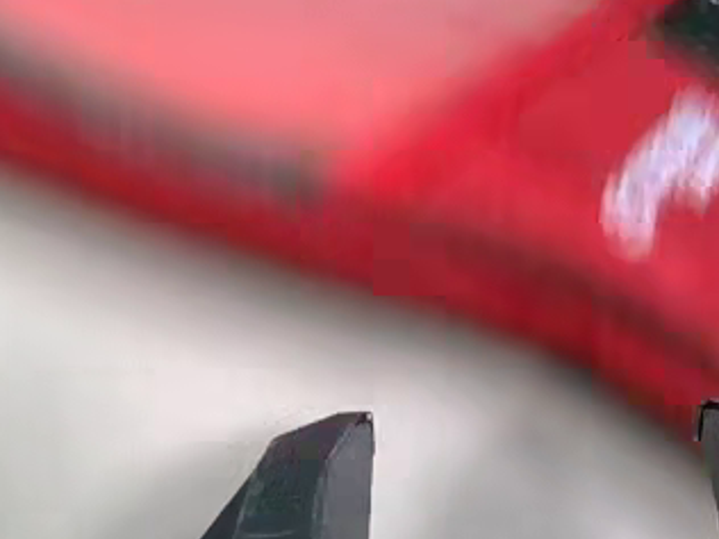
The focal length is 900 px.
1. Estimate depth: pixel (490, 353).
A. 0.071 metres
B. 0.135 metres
B.
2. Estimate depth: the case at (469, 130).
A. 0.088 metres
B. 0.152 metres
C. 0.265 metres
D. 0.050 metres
B.
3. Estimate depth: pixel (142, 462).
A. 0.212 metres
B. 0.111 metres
B.
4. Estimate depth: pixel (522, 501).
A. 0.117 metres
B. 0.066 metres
A.
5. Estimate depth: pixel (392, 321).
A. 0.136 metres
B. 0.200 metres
A.
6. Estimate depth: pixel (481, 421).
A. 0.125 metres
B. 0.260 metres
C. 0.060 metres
A.
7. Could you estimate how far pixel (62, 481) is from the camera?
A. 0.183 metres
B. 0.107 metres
B.
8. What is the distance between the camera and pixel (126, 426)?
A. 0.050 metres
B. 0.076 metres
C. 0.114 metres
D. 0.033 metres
C.
